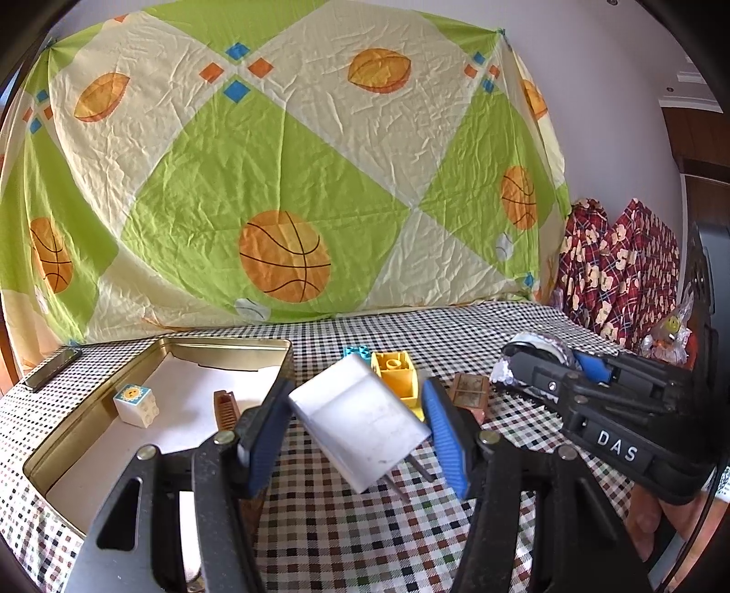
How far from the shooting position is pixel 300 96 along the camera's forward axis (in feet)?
1.199

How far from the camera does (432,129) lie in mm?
449

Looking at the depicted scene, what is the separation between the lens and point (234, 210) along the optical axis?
0.394 metres

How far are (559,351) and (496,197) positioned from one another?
0.524 metres

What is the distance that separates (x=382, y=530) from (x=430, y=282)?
46.5 cm

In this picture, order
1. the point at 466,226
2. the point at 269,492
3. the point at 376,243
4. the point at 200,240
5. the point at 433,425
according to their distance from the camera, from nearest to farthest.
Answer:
the point at 433,425 → the point at 269,492 → the point at 200,240 → the point at 376,243 → the point at 466,226

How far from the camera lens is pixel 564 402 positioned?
10.5 cm

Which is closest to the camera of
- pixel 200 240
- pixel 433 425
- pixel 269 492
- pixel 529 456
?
pixel 529 456

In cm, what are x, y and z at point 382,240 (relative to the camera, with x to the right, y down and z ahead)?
(4.6, -12.8, 48.6)

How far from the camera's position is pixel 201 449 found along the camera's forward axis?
6.6 centimetres

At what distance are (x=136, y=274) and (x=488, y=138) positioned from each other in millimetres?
769

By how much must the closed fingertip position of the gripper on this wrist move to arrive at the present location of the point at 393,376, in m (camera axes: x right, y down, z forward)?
(0.030, 0.018, 0.093)

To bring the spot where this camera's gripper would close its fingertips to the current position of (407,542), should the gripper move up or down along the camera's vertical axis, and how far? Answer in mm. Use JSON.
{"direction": "down", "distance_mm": 113}

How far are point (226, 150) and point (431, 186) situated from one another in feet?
1.230

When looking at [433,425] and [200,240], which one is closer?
[433,425]

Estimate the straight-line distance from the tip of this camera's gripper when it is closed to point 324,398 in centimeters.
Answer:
3.2

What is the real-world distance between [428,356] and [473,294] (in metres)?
0.273

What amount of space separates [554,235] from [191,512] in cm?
93.8

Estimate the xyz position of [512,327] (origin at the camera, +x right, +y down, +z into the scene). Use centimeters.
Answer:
(29.6, 3.0, 47.3)

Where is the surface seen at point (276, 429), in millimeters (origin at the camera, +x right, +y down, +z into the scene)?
(-29, 42, 91)

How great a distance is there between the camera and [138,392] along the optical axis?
0.211 meters

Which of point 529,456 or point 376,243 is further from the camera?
point 376,243

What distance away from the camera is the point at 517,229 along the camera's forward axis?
56.3 cm

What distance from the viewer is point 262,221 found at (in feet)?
1.361

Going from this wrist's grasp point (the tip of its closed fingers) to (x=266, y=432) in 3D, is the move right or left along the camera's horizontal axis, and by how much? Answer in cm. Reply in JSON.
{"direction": "left", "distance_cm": 2.9}

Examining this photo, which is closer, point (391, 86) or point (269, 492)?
point (269, 492)

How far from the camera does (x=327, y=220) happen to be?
0.447 metres
